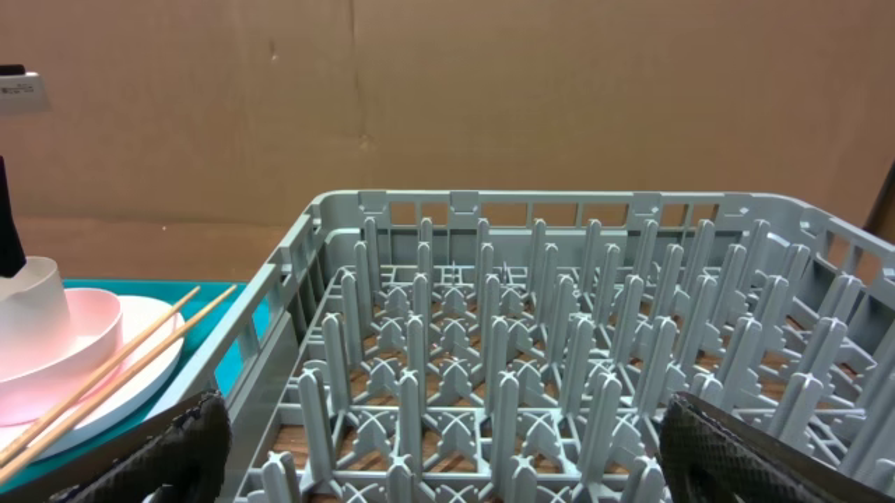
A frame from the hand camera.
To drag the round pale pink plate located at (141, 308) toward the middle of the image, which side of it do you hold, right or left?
right
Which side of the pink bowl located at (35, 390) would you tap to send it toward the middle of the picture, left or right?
left
